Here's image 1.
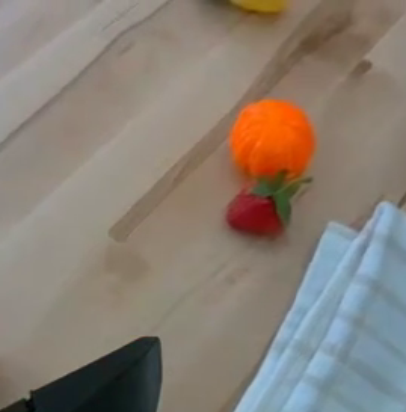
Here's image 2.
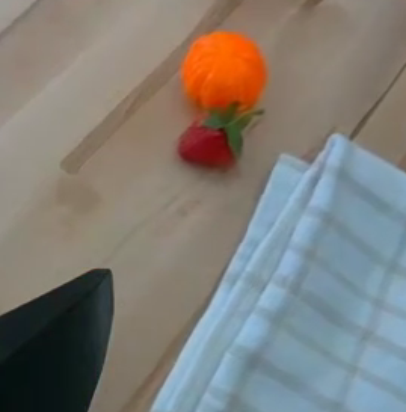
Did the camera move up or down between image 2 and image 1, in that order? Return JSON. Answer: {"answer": "up"}
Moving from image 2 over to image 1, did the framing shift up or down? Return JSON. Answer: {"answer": "up"}
